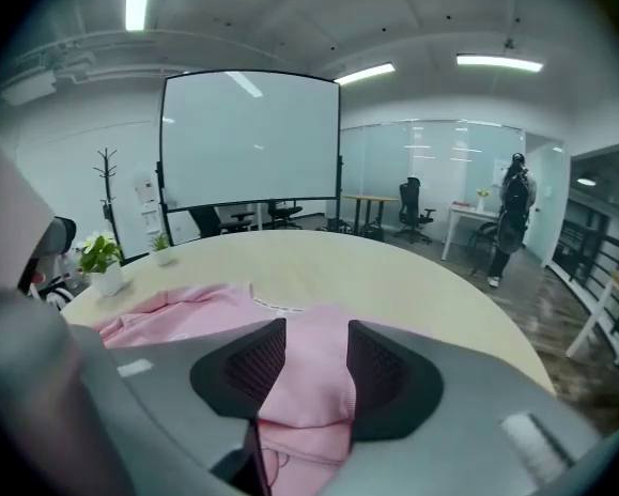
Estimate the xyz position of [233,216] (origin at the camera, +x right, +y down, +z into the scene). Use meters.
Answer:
(-0.764, -0.312, 1.532)

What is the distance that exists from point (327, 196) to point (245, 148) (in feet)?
2.106

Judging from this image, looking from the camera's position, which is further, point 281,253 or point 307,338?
point 281,253

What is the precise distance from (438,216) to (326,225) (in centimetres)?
238.1

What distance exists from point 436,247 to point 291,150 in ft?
9.005

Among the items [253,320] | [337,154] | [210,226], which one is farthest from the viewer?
[210,226]

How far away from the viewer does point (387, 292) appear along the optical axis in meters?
0.281

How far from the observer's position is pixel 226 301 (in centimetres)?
25.2

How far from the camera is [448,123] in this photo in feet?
6.113

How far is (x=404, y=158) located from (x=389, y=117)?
988mm

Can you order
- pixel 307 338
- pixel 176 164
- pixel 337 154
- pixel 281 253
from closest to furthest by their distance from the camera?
pixel 307 338 < pixel 281 253 < pixel 176 164 < pixel 337 154

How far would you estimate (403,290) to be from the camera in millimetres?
282

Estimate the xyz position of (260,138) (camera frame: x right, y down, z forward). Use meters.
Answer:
(-0.308, -0.666, 0.854)

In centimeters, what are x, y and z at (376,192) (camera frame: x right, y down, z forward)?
(148.6, -122.0, 328.3)

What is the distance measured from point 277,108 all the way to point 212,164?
1.731 feet

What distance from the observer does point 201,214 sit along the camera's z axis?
1.124 m

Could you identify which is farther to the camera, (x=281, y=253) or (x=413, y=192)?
(x=413, y=192)

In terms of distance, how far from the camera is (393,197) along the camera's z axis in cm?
305.0

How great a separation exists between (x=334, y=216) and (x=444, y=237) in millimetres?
2725

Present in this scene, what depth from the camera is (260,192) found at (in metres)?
0.990

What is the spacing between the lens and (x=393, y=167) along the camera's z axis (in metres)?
2.870

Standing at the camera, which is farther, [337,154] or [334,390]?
[337,154]

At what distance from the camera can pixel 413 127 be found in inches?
91.82
